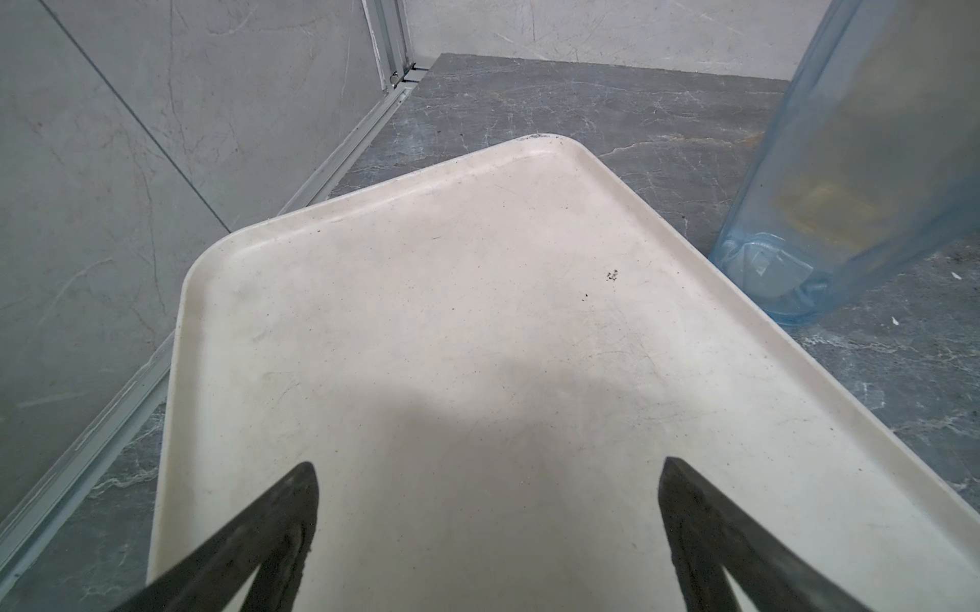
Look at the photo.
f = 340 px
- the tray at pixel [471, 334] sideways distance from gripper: left 0.8 cm
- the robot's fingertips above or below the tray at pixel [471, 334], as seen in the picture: below
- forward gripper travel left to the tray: 9.4 cm
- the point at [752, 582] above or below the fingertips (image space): below
